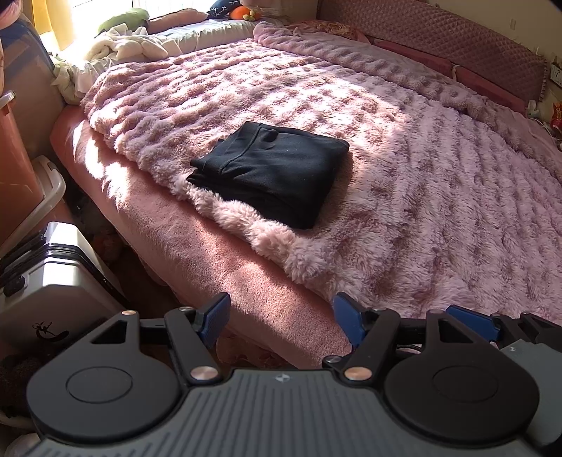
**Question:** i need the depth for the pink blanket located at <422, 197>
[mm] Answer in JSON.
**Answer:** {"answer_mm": 399}

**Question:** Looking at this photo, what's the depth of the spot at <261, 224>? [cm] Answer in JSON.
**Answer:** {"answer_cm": 34.5}

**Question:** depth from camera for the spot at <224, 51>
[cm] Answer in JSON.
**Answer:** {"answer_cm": 101.1}

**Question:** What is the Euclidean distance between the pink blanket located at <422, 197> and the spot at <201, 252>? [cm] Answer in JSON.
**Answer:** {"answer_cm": 36.5}

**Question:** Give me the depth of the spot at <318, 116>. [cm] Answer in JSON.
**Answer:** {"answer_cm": 55.6}

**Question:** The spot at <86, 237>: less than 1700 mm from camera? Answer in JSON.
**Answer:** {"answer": true}

